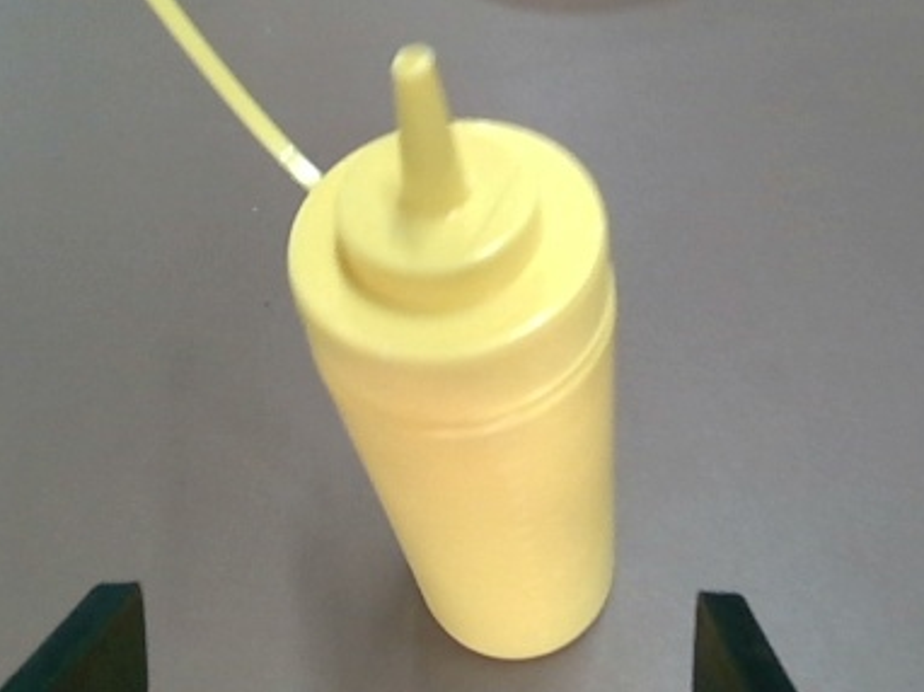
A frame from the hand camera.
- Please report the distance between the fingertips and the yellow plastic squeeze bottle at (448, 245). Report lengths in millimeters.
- roughly 65 millimeters
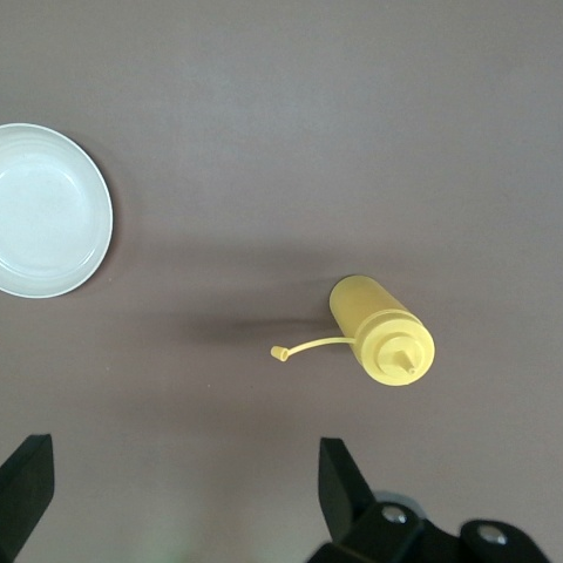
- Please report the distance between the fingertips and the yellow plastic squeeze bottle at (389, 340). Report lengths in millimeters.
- roughly 259 millimeters
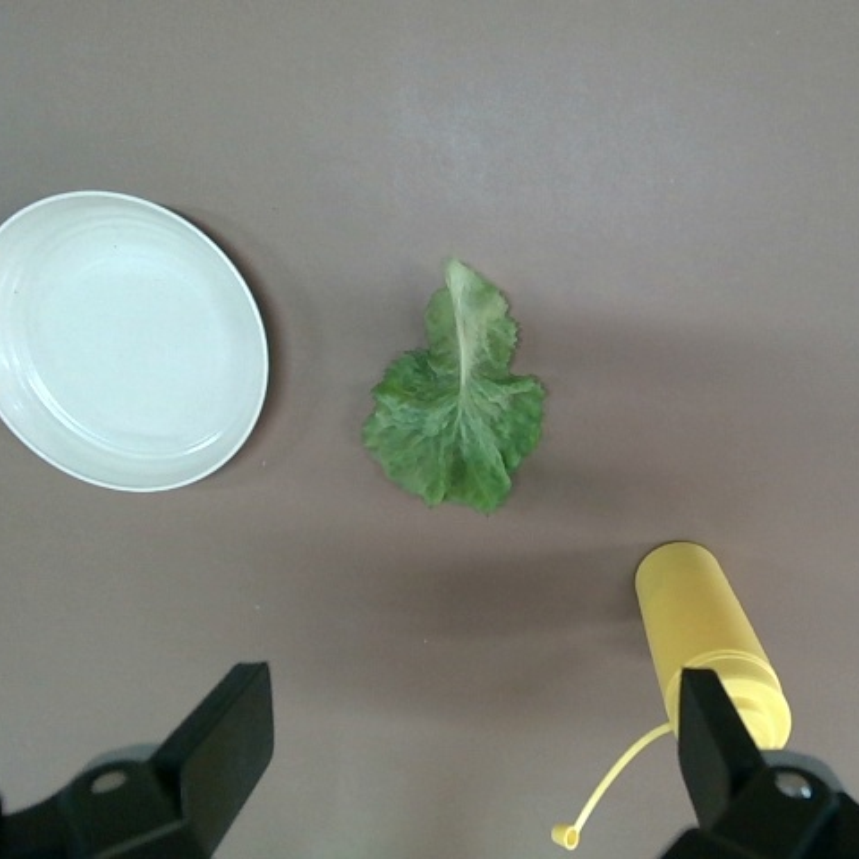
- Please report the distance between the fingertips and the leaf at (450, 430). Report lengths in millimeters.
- roughly 318 millimeters
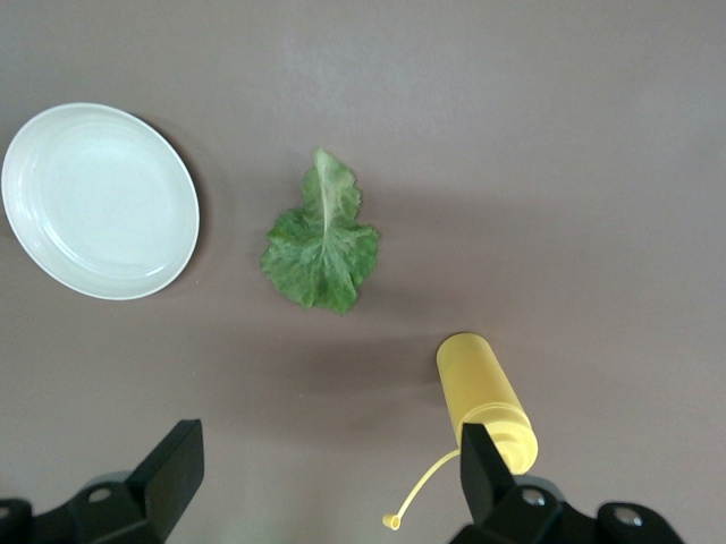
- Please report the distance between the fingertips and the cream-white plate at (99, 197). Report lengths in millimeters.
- roughly 421 millimeters
